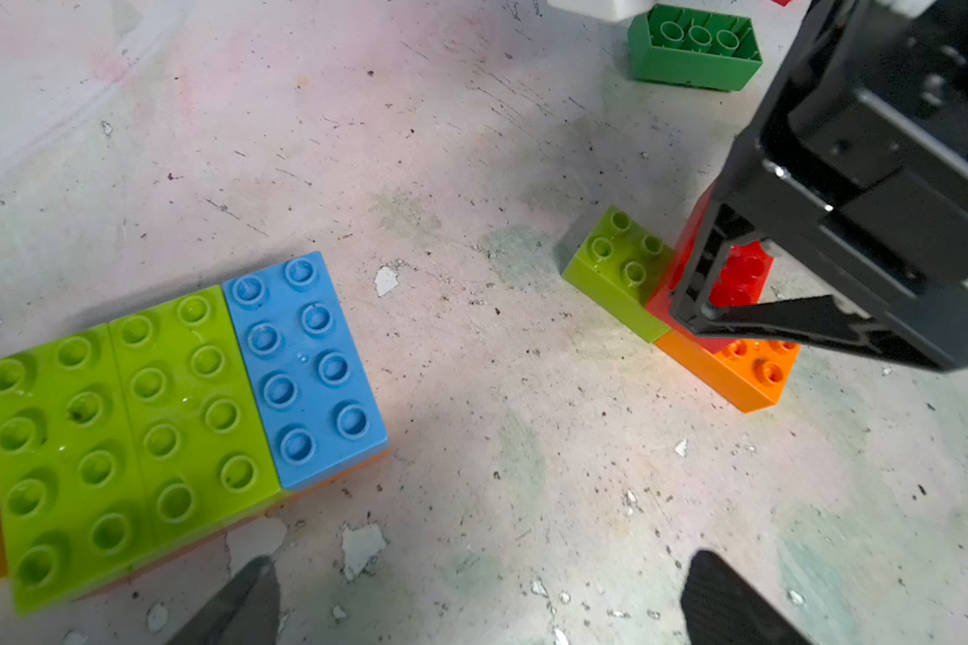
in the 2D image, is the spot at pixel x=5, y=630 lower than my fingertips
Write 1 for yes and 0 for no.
1.
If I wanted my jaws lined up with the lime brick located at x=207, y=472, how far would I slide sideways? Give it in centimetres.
7.5 cm to the left.
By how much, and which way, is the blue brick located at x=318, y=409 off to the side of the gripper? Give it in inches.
About 1.9 in to the left.
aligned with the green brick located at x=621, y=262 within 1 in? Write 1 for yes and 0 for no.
0
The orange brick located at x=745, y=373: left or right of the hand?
My answer: right.
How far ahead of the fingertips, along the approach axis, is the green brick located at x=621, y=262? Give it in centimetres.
Something like 11.7 cm.
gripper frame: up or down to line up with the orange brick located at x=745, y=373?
It's down.
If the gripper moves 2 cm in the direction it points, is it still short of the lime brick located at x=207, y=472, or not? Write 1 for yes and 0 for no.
1
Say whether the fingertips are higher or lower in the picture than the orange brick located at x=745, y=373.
The fingertips are lower in the picture.
